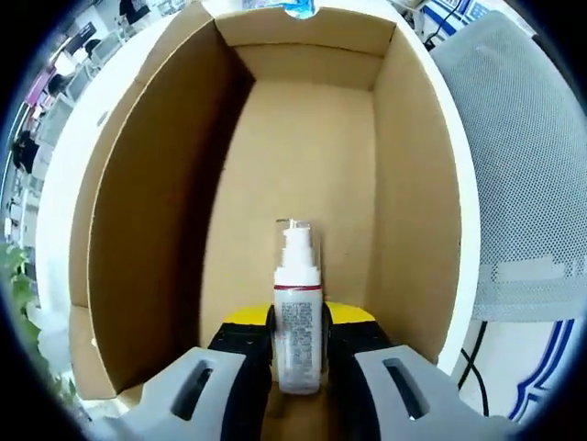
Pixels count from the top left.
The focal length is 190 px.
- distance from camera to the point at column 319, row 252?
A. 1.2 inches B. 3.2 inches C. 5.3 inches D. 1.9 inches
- C
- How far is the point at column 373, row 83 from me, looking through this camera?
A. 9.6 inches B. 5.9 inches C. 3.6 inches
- B
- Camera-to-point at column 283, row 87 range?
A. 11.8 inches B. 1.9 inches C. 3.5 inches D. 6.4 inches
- D
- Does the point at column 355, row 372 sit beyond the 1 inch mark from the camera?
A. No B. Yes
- B
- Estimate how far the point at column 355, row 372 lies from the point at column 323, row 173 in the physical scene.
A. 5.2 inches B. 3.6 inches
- A
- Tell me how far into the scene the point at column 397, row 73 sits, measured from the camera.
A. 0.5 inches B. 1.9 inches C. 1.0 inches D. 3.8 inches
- D
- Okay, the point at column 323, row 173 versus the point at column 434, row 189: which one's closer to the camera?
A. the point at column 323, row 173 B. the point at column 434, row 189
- B
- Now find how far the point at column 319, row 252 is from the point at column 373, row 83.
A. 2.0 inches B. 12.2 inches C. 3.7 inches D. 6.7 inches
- D
